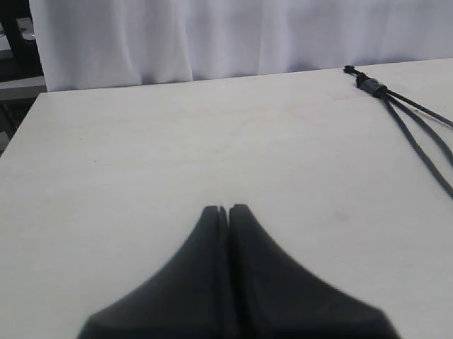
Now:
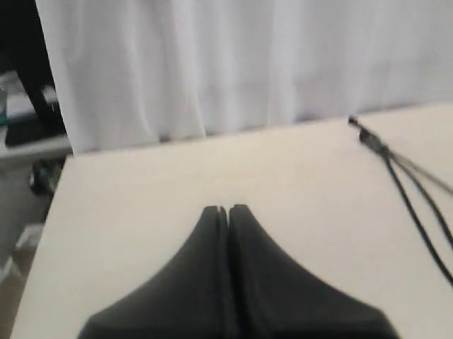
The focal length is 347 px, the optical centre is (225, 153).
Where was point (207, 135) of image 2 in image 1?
[194, 79]
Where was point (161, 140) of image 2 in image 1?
[143, 83]
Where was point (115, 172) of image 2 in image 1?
[91, 108]
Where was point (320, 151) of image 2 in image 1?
[315, 94]
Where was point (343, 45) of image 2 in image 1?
out of view
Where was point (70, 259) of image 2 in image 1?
[31, 178]
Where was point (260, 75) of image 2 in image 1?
[252, 11]
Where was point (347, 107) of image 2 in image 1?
[343, 58]
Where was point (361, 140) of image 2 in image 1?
[358, 86]
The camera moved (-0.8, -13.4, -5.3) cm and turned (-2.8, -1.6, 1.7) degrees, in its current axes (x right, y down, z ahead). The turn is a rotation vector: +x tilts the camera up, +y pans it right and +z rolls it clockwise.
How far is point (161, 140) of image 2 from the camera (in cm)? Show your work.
Same point in image 1: (143, 83)
Lens distortion: small
With the camera's turn undone = (143, 83) rotated by (2.8, 1.6, -1.7) degrees = (150, 68)
Shift in y = 68 - 140 = -72 px
Pixels from centre = 68 - 153 = -85 px
Depth = (focal length * move down - pixels from centre * move ahead) / shift = (347 * (-13.4) - (-85) * (-5.3)) / (-72) = (-4649.8 - 450.5) / (-72) = -5100.3 / (-72) = 70.8 cm
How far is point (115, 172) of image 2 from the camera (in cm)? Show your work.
Same point in image 1: (91, 108)
Lens distortion: small
With the camera's turn undone = (91, 108) rotated by (2.8, 1.6, -1.7) degrees = (100, 95)
Shift in y = 95 - 172 = -77 px
Pixels from centre = 95 - 153 = -58 px
Depth = (focal length * move down - pixels from centre * move ahead) / shift = (347 * (-13.4) - (-58) * (-5.3)) / (-77) = (-4649.8 - 307.4) / (-77) = -4957.2 / (-77) = 64.4 cm
